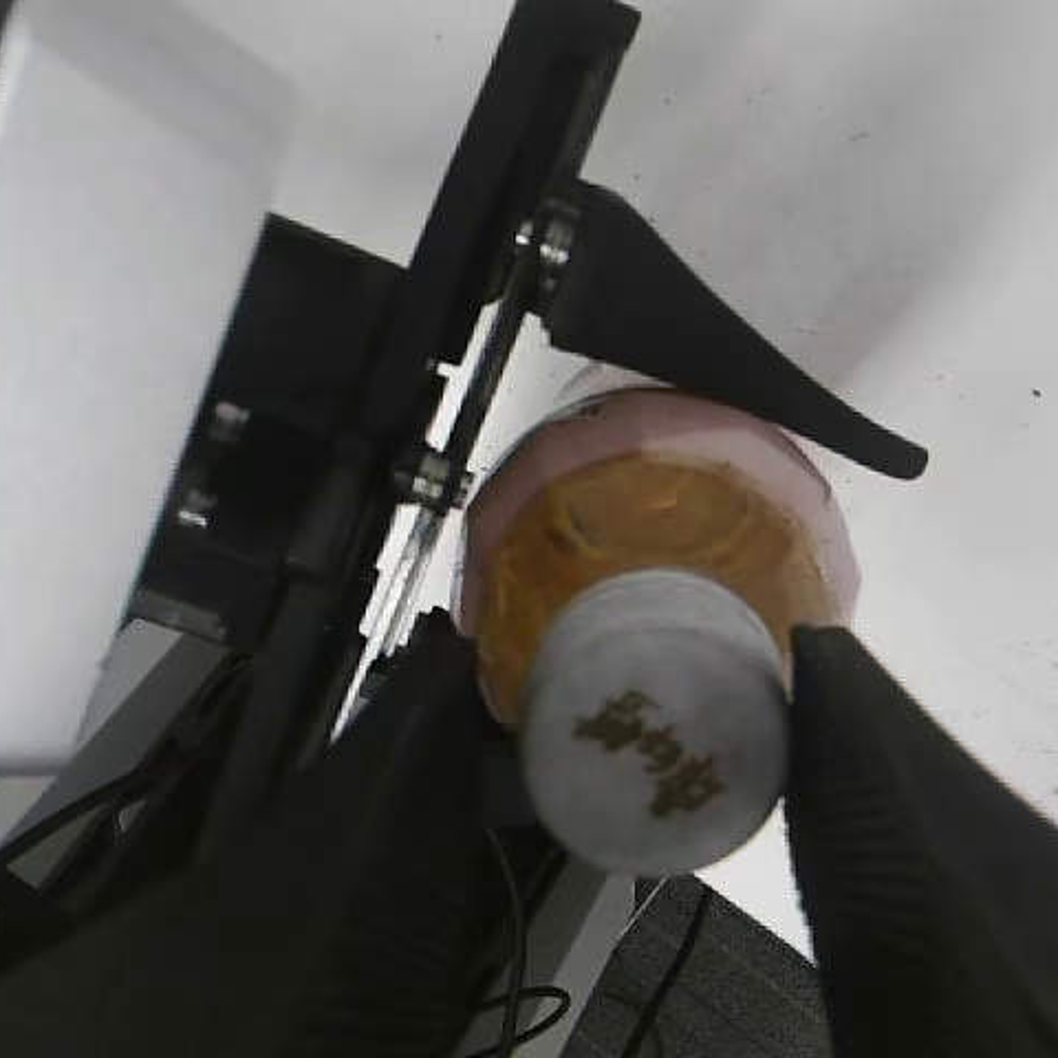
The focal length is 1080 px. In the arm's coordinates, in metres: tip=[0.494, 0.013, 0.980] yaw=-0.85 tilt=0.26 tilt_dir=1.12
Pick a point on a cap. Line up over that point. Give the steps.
Cap: pixel (657, 719)
Going straight down, the gripper lands at: (636, 715)
Gap right in the picture ≈ 0.003 m
Gap up in the picture ≈ 0.005 m
Picture right, in the arm's axes = (cos(yaw), sin(yaw)) = (cos(-0.85), sin(-0.85)) = (0.660, -0.751)
Picture up, in the arm's axes = (-sin(yaw), cos(yaw)) = (0.751, 0.660)
Move = gap right * picture right + gap up * picture up = 0.003 * (0.660, -0.751) + 0.005 * (0.751, 0.660) = (0.006, 0.001) m
Goal = tip + move = (0.494, 0.013) + (0.006, 0.001) = (0.500, 0.014) m
Length of the move = sqrt(0.006^2 + 0.001^2) = 0.006 m
Lined up to begin with (within 0.02 m)? 0.006 < 0.02, so yes
